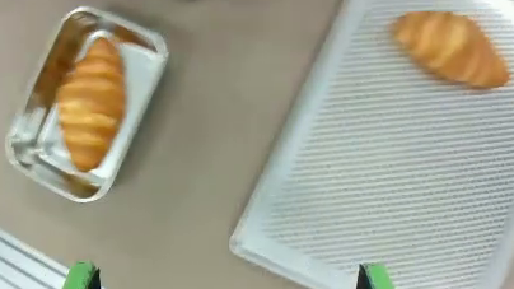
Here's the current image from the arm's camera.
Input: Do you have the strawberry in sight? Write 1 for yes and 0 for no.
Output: 0
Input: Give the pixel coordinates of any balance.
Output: I'd need a view that shows the balance, and this one doesn't.
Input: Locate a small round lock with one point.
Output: I don't see any small round lock in this image.
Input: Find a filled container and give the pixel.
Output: <87, 101>
